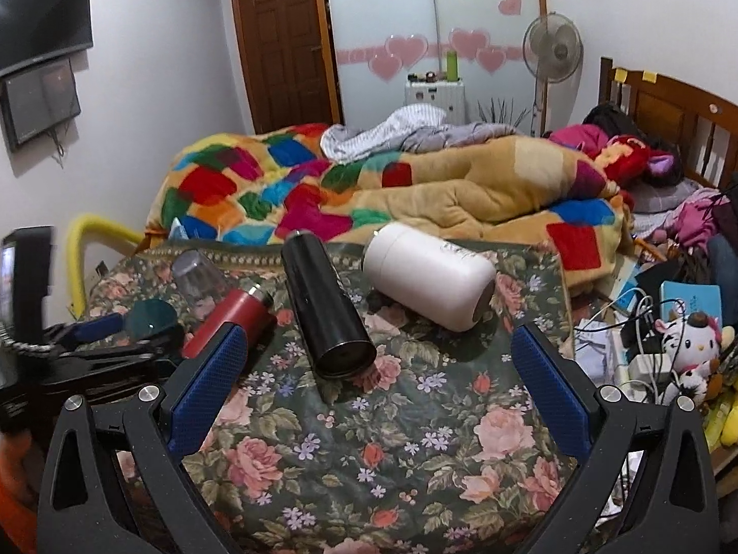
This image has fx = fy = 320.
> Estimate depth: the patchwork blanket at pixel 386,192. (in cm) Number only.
74.3
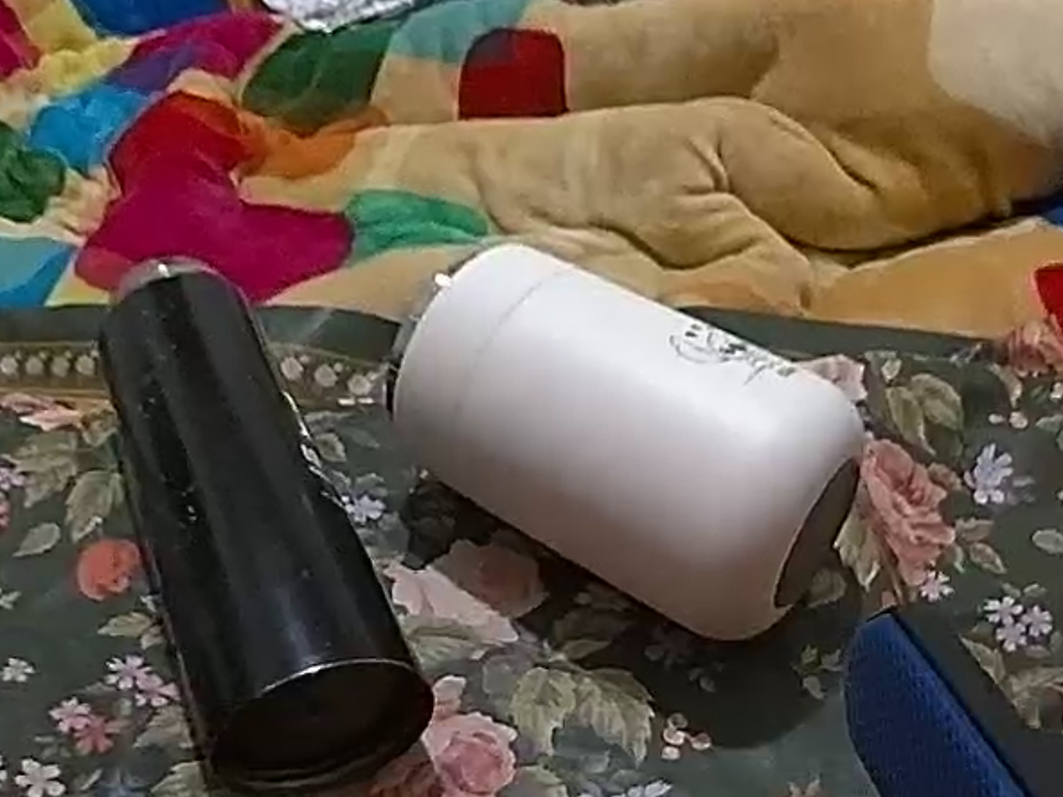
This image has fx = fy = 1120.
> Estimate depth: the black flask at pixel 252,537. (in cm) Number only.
30.0
